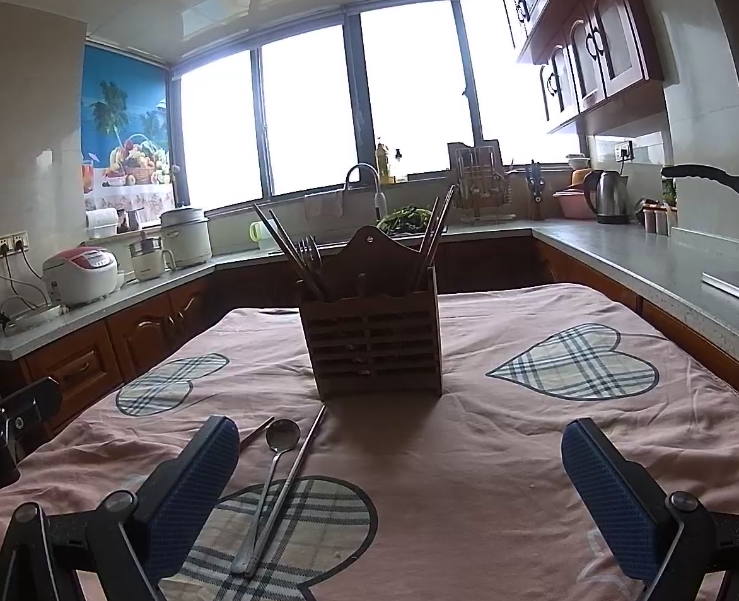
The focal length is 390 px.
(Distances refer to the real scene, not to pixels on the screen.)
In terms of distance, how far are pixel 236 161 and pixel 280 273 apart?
118.6 cm

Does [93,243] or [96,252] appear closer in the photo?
[96,252]

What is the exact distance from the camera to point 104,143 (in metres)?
1.71

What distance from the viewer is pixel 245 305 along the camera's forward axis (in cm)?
174.6

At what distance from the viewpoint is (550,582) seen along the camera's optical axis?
0.15m

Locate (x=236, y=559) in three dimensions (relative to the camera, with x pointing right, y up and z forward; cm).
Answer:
(-9.4, -17.5, 21.1)

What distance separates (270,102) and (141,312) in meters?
1.66

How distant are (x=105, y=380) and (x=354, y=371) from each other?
107.6 cm

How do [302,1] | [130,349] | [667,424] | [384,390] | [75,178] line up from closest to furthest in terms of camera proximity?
[667,424]
[384,390]
[130,349]
[75,178]
[302,1]

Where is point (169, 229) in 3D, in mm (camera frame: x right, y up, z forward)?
(-1009, 355, 1752)

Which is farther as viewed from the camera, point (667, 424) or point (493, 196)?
point (493, 196)

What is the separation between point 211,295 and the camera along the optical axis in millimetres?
1701

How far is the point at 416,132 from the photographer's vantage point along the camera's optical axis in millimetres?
2116

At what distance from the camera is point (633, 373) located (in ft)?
1.13

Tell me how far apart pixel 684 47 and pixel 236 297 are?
1915mm

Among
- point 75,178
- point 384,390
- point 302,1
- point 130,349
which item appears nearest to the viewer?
point 384,390

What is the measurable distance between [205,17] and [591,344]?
254.6cm

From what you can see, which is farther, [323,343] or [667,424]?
[323,343]

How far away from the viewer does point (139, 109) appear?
1.97 m

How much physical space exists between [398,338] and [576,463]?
31.1cm

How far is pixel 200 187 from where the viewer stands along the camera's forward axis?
8.088 ft

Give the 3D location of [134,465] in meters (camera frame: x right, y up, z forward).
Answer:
(-0.245, -0.166, 0.320)

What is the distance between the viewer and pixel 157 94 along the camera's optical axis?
2.13 meters
